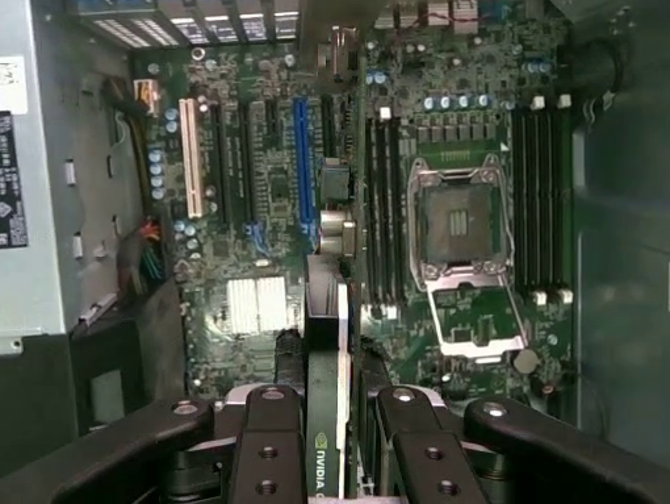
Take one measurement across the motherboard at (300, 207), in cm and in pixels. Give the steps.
Physical size ≈ 31.4 cm
Edges: (155, 216), (569, 193)
Size in pixels = sqrt((569 - 155)^2 + (216 - 193)^2) = 415 px
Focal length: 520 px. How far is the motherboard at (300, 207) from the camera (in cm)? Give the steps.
Depth = focal length * physical size / size in pixels = 520 * 31.4 / 415 = 39.3 cm
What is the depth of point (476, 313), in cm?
40.3
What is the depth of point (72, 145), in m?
0.272
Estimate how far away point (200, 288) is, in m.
0.394
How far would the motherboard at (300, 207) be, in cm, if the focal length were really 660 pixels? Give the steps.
Depth = focal length * physical size / size in pixels = 660 * 31.4 / 415 = 49.9 cm
